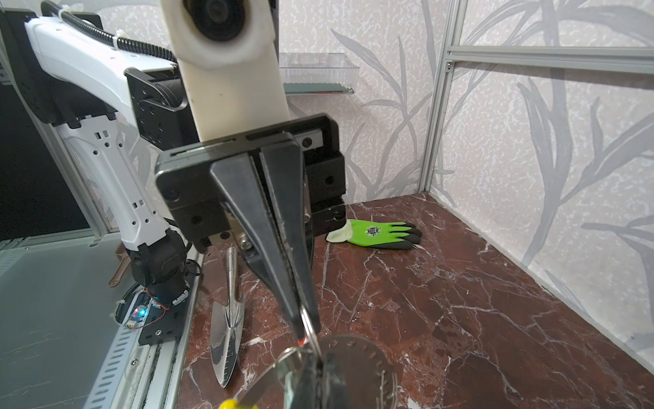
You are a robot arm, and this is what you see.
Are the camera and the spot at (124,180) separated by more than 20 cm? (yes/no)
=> Yes.
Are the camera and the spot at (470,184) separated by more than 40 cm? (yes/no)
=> Yes.
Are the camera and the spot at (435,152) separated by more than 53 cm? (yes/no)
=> Yes.
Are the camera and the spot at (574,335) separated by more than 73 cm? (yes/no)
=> No.
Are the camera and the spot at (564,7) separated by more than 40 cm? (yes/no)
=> Yes.
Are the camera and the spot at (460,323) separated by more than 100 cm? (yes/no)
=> No.
